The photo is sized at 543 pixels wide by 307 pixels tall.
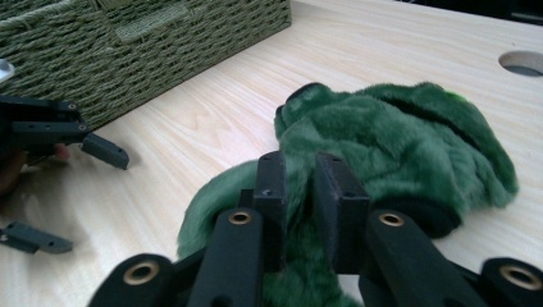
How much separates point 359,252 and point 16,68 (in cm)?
31.7

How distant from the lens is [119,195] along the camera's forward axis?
9.70 inches

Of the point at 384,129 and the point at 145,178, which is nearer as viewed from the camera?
the point at 384,129

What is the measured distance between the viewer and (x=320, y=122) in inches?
7.51

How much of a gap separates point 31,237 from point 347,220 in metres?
0.223

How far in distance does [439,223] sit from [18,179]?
1.211 feet

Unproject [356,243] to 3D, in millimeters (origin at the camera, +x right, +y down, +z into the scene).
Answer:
(23, 25, 75)

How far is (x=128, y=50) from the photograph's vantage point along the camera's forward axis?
0.966ft

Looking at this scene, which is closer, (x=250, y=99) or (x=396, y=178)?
(x=396, y=178)

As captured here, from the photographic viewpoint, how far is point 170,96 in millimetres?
338

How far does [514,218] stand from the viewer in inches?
7.16

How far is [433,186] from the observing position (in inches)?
5.70

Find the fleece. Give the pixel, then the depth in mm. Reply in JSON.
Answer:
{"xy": [384, 140], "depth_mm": 169}

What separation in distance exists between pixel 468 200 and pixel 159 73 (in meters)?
0.321

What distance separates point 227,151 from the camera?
0.261 m

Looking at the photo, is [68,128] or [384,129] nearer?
[384,129]

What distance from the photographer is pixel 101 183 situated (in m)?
0.259

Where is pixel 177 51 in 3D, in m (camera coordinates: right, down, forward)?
(-0.111, -0.120, 0.328)
